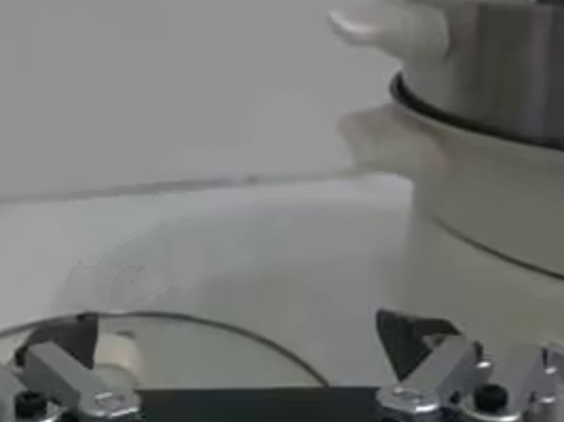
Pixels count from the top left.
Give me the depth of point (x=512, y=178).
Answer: ~0.304 meters.
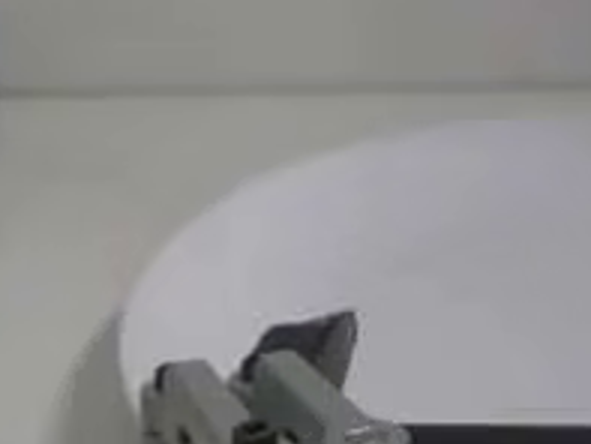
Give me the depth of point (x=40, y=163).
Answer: ~0.570 meters.
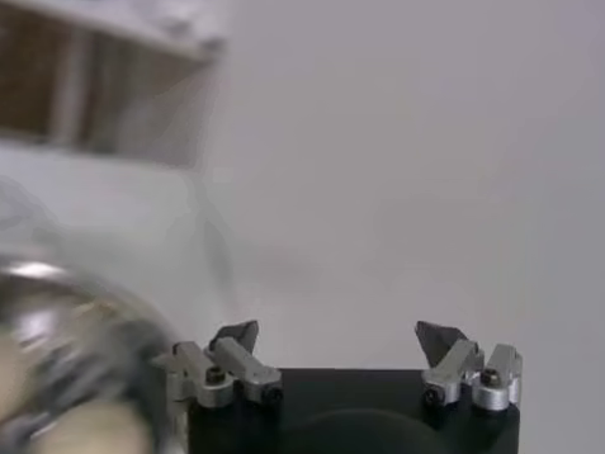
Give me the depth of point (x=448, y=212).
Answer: ~0.340 meters.
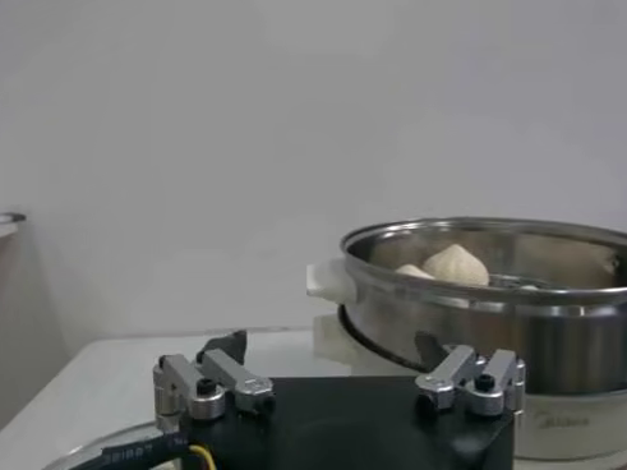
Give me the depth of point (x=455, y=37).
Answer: ~0.658 meters.
